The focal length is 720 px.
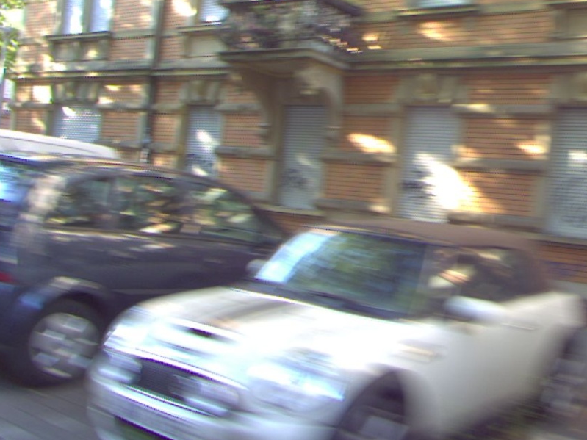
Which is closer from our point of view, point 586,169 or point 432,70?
point 586,169

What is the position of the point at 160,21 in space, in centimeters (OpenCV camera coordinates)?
(-274, -411, 1674)

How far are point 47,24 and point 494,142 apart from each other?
42.7 ft

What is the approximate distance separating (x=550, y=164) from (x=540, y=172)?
211mm

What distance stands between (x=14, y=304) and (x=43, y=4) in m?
16.2

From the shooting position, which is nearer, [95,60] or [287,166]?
[287,166]

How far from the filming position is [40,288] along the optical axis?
539 centimetres

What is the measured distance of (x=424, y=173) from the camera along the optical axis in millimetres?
12095

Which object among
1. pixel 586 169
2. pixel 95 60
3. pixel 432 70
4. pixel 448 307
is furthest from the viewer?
pixel 95 60

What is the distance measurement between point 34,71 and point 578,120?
564 inches

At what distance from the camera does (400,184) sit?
40.6ft

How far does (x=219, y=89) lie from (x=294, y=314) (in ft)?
39.0

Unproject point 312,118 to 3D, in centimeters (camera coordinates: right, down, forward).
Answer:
(39, -183, 1393)

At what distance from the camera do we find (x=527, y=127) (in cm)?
1060

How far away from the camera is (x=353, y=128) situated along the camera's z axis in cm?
1300

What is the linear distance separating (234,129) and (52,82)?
633 centimetres

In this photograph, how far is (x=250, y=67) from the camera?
1382 centimetres

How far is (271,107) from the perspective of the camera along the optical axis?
1431cm

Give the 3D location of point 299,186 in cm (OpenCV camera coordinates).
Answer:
(15, -61, 1395)

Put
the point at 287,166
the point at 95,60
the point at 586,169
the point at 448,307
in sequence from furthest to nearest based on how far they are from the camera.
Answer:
the point at 95,60
the point at 287,166
the point at 586,169
the point at 448,307

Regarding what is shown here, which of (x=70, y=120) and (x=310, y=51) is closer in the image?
(x=310, y=51)

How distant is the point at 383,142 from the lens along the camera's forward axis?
12502 millimetres

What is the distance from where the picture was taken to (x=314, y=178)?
13.8 m
